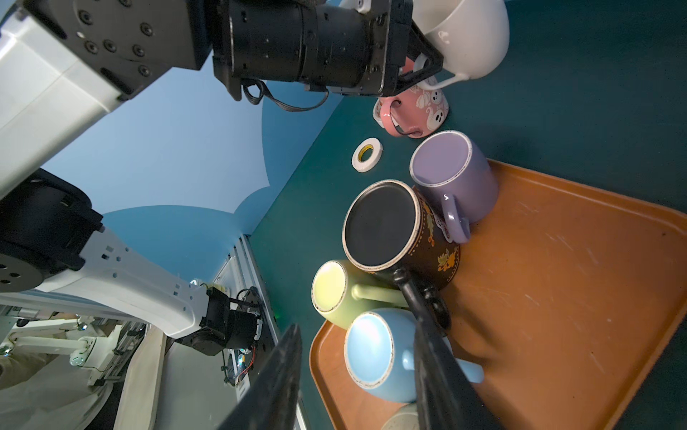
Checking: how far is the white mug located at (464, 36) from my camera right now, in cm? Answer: 22.9 cm
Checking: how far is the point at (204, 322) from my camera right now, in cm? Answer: 37.8 cm
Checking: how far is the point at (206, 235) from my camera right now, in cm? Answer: 68.5 cm
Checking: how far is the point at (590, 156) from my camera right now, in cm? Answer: 26.4 cm
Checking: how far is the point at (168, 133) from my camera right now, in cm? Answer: 55.4 cm
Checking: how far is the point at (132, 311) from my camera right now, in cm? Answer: 30.7 cm
